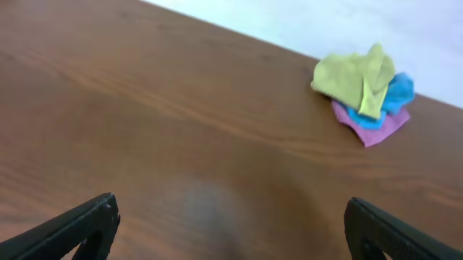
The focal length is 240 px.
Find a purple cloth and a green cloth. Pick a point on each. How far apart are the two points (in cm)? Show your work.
Purple cloth: at (372, 137), depth ≈ 40.4 cm
Green cloth: at (352, 76), depth ≈ 42.0 cm
Difference in the image plane ≈ 11.2 cm
Depth difference = 42.0 − 40.4 = 1.6 cm
Straight-line distance = √(difference in the image plane² + depth difference²) = √(11.2² + 1.6²) = 11.3 cm
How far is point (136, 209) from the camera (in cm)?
23.9
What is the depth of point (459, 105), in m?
0.609
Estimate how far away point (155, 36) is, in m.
0.481
